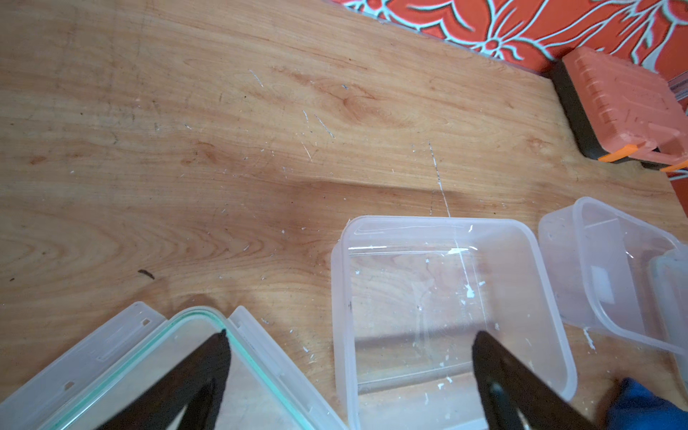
How close are the fingertips to the blue cloth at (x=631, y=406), distance-wise in inches?
approx. 15.0 inches
